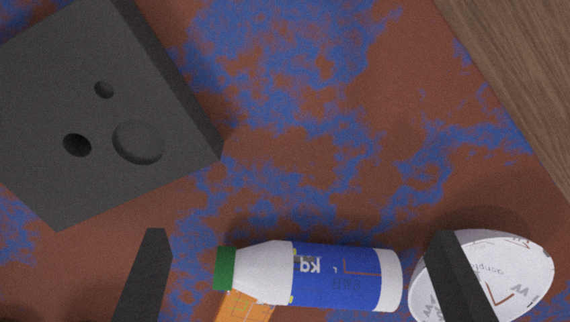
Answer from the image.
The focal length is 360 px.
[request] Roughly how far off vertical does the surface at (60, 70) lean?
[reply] 90°
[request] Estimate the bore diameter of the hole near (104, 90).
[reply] 10 millimetres
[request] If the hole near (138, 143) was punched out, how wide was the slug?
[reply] 29 millimetres
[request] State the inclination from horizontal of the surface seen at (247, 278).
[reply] 32°
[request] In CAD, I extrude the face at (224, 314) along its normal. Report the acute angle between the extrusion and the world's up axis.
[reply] 0°
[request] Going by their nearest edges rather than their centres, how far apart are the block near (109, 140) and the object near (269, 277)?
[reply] 63 millimetres
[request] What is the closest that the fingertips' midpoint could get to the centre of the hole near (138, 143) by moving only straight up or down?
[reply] 84 millimetres
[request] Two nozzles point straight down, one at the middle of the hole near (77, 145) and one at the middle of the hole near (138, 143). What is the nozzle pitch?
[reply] 34 millimetres
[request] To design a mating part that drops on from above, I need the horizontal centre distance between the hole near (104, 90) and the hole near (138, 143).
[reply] 33 millimetres
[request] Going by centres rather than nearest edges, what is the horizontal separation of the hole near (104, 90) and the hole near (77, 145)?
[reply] 39 millimetres
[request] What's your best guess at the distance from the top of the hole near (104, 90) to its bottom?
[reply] 4 millimetres
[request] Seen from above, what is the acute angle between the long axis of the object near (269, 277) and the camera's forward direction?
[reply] 78°
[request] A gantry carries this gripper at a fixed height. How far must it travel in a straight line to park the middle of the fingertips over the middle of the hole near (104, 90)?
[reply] 97 millimetres
